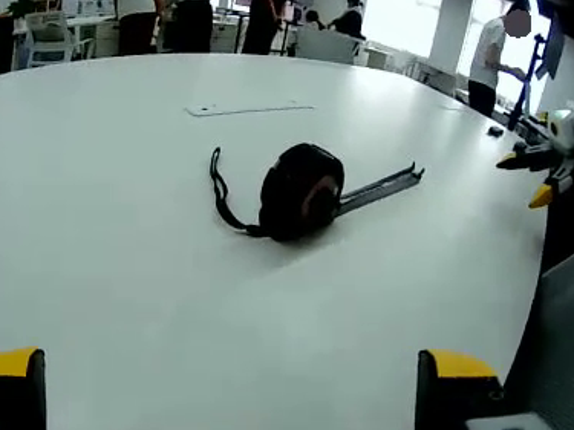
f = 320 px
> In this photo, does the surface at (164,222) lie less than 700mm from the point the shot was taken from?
Yes
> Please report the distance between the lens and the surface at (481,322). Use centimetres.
~27.6cm
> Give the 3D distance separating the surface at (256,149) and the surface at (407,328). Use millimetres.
~319mm
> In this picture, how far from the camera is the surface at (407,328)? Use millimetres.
~254mm
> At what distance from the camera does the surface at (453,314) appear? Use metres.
~0.277m
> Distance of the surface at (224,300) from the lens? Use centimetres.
~23.7cm
